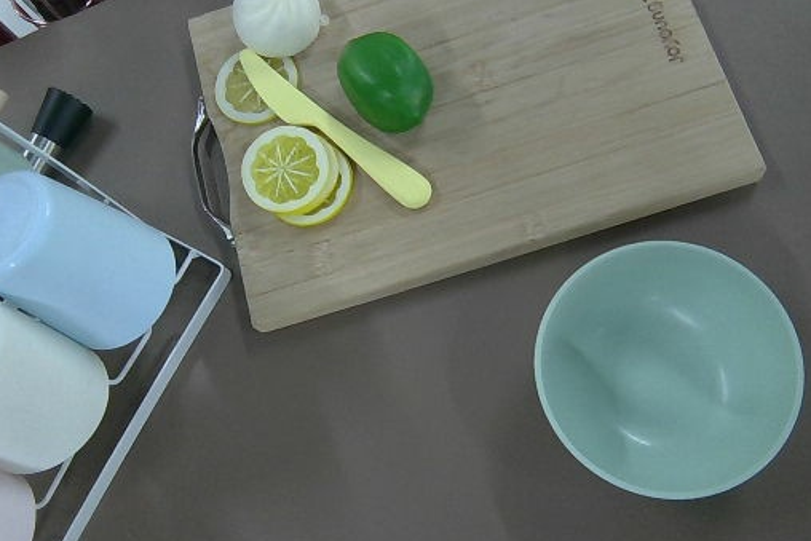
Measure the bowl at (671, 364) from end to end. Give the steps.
Actual span ≈ 13.3 cm
Endpoints: (535, 370), (802, 370)
Span in the image = 802 − 535 = 267 px
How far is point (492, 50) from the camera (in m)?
0.491
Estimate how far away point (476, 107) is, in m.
0.482
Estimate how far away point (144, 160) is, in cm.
52.4
